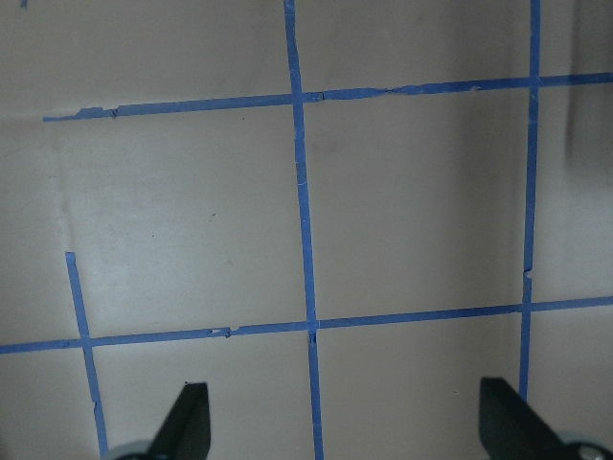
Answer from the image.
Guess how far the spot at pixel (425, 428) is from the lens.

approx. 0.517 metres

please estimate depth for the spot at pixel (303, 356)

approx. 0.494 metres

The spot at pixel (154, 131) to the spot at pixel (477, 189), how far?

approx. 0.333 metres

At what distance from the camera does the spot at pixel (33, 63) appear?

approx. 0.424 metres

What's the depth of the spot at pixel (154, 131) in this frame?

approx. 0.441 metres

